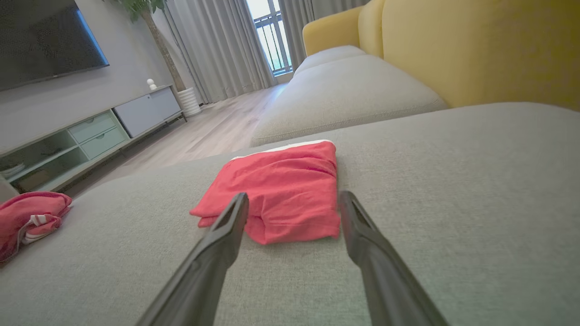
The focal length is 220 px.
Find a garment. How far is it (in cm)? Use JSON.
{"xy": [284, 175], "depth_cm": 24.7}
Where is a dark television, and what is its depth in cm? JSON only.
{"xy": [49, 46], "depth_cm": 180.4}
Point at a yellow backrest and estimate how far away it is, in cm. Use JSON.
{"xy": [490, 50], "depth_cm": 43.2}
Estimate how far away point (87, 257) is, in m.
0.289
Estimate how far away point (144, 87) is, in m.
2.856
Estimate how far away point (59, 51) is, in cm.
188.0
